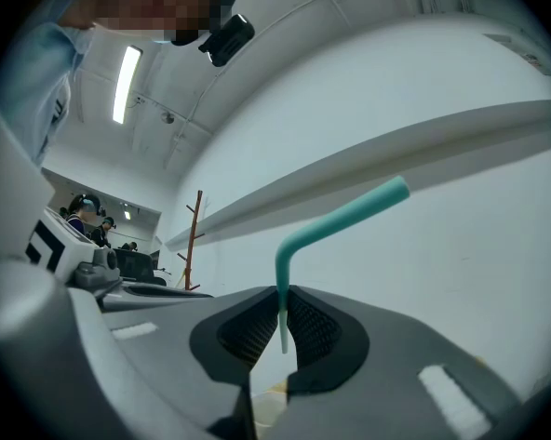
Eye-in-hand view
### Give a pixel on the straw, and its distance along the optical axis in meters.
(319,231), 0.074 m

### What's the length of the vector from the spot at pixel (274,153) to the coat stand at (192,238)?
around 0.828 m

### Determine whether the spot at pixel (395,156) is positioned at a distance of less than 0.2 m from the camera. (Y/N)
N

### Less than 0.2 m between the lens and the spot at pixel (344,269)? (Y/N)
N

